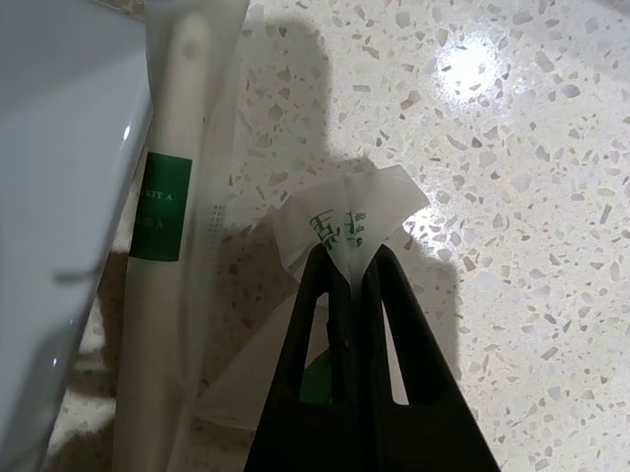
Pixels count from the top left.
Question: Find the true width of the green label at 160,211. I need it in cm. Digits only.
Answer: 1.2

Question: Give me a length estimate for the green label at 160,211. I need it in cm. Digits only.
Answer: 2.8

